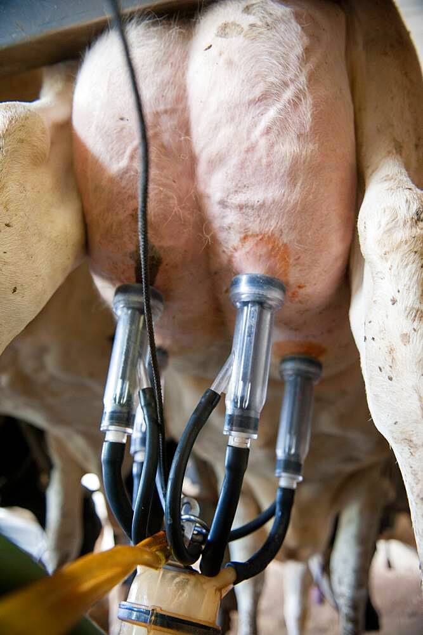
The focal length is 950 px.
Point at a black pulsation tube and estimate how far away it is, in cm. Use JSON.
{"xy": [178, 479], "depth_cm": 93.5}
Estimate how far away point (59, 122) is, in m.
1.060
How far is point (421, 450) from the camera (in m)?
0.849
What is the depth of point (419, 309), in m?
0.880
